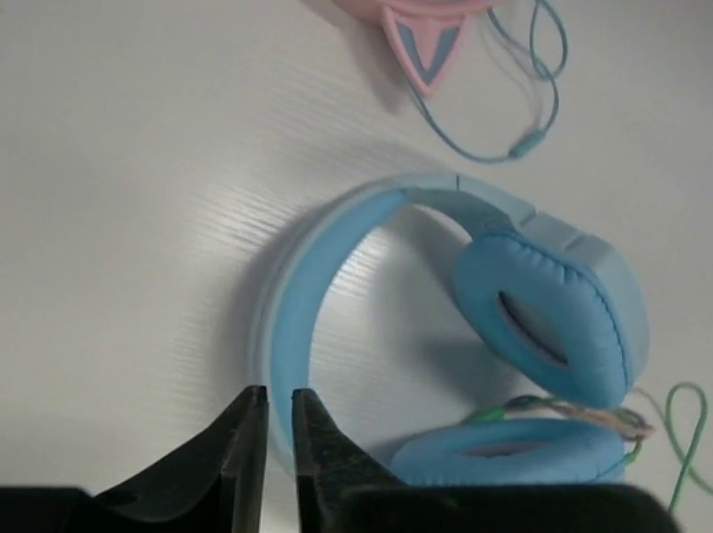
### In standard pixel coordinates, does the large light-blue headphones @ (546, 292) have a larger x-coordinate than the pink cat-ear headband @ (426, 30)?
Yes.

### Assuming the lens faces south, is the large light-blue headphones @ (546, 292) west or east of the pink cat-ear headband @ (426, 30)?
West.

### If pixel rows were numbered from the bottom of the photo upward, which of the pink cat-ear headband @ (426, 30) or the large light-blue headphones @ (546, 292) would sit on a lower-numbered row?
The large light-blue headphones.

